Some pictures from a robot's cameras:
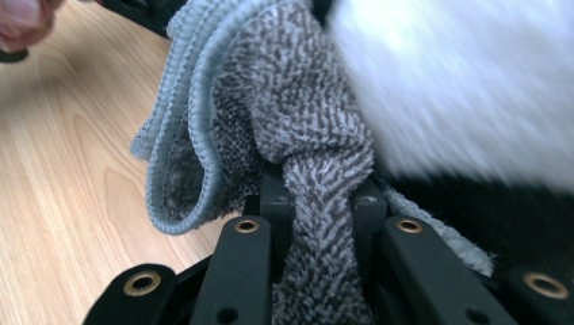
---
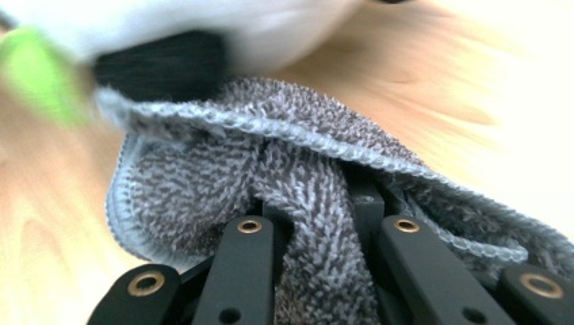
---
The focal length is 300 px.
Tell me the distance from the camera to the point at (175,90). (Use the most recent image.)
Looks like 8.1 centimeters.
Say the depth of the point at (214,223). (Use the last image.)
The camera is 8.3 centimeters from the point at (214,223).
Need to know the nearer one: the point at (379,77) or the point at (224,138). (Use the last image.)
The point at (224,138).
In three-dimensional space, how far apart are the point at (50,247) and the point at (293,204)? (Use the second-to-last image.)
About 17.1 centimeters apart.
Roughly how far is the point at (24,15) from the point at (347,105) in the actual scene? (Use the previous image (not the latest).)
16.6 centimeters
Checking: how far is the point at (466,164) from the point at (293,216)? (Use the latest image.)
Somewhere around 11.6 centimeters.
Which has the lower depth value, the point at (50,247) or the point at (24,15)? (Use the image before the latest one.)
Going with the point at (24,15).
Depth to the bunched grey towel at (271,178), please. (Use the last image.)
8.0 centimeters.
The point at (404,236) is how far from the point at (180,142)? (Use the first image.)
It comes to 7.3 centimeters.
